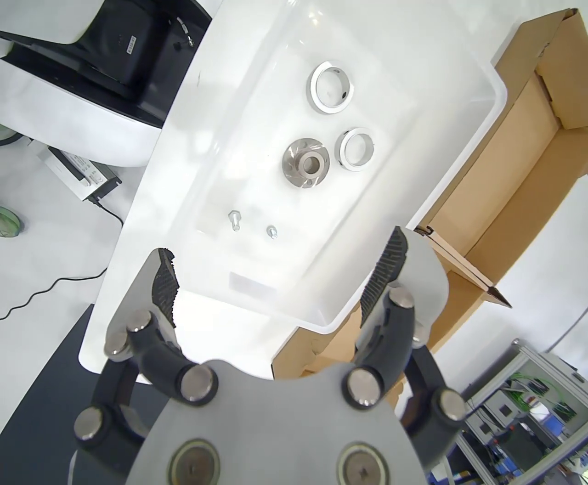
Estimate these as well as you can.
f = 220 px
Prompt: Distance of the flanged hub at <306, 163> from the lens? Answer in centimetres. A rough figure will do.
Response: 25 cm.

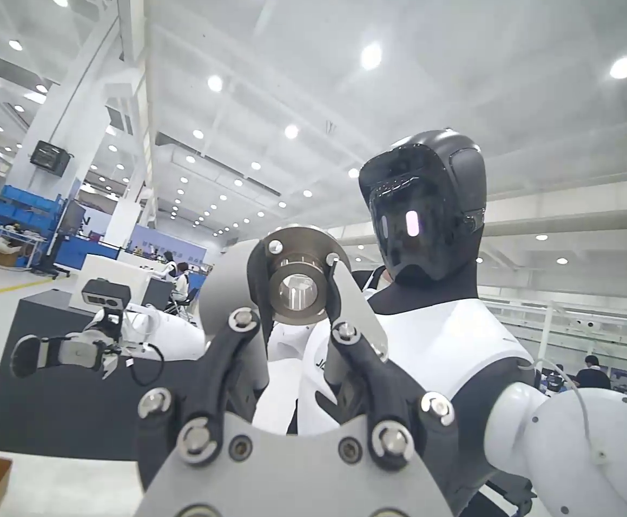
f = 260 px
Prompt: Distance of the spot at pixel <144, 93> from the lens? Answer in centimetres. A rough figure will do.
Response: 529 cm.

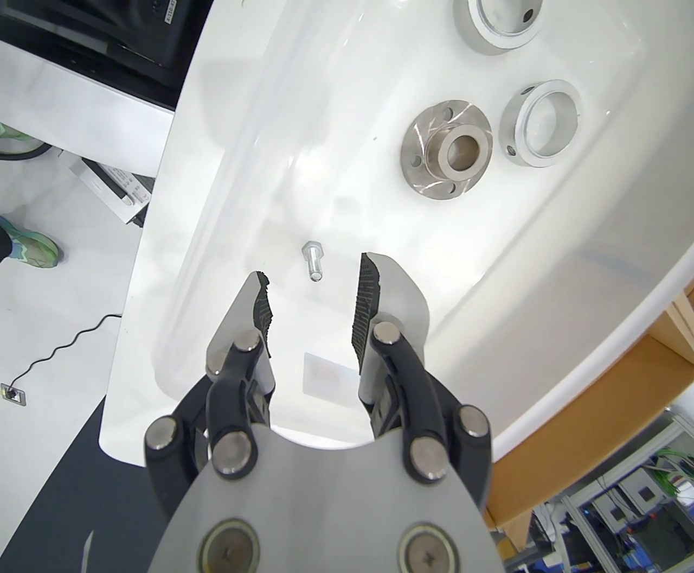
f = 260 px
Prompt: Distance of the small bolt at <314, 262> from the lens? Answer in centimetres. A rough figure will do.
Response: 18 cm.

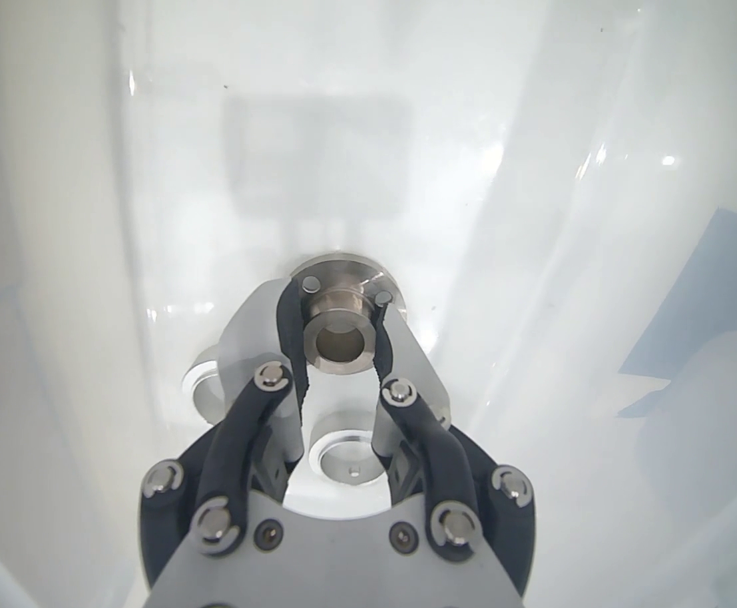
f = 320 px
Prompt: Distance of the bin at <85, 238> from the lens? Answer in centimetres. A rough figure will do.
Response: 12 cm.

